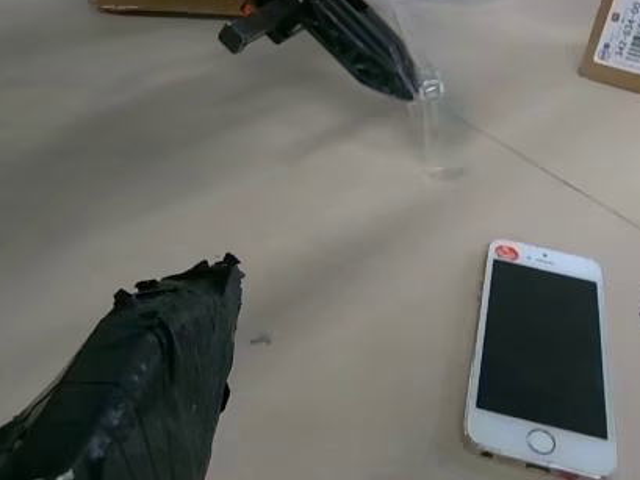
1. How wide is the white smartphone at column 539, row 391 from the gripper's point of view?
around 5.3 centimetres
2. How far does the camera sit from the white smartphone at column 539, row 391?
around 23.2 centimetres
